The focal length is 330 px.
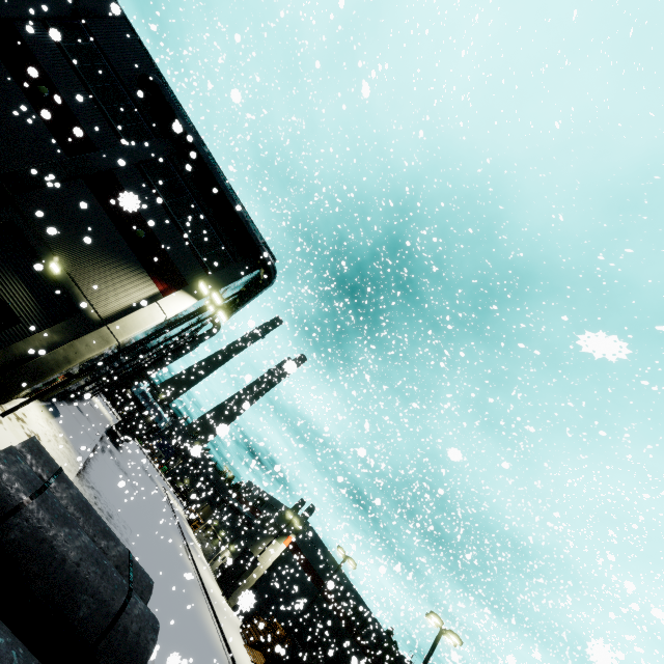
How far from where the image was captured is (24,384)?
7.00 meters

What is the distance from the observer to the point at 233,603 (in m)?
34.1

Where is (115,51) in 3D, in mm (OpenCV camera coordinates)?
(-12125, -15731, 18609)

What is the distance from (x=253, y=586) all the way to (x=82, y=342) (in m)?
33.1

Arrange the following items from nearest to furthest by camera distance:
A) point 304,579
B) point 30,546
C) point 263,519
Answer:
point 30,546
point 304,579
point 263,519

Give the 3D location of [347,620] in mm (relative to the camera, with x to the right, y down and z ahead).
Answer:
(1810, 34758, 39938)

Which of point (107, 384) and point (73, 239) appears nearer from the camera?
point (73, 239)

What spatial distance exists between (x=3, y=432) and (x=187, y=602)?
53.6 feet

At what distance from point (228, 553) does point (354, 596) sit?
16649mm

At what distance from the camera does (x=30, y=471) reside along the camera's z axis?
3043 mm

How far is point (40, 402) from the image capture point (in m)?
20.5

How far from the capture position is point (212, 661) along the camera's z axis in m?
17.5

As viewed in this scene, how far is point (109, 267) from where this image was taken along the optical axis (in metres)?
16.8

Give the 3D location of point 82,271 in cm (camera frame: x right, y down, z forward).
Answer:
(-1213, -295, 1614)

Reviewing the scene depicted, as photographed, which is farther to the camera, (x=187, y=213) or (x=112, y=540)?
(x=187, y=213)

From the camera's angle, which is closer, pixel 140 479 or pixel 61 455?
pixel 61 455

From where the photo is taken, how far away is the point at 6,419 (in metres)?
13.5

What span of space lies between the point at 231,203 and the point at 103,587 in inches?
762

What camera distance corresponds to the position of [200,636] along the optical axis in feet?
61.4

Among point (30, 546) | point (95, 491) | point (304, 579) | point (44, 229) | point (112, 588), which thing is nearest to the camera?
point (30, 546)

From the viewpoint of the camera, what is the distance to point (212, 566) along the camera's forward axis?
42.2 metres

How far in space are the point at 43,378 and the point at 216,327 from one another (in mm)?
25165

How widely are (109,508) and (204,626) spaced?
9.80 meters
